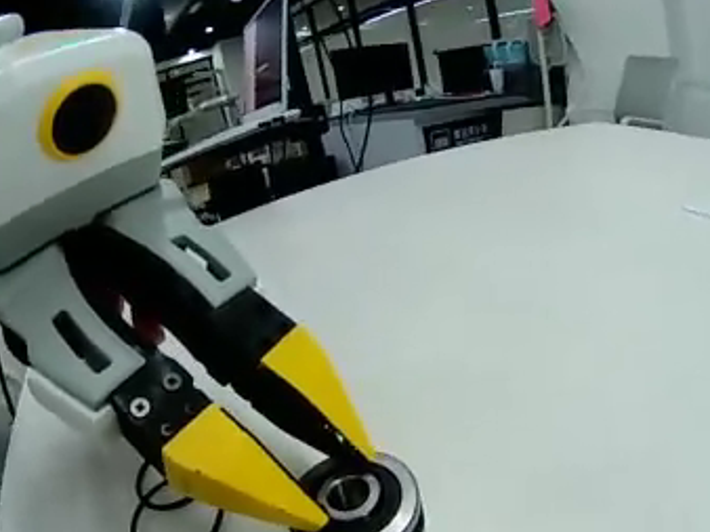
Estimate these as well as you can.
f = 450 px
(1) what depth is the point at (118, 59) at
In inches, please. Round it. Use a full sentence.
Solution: Along the camera's viewing axis, the point at (118, 59) is 4 inches out.
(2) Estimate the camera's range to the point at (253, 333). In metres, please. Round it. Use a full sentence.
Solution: The camera is separated from the point at (253, 333) by 0.13 metres.
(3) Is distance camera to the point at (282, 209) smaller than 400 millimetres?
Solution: No.
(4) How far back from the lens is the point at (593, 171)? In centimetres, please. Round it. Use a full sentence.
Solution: From where the picture was taken, the point at (593, 171) is about 50 centimetres away.
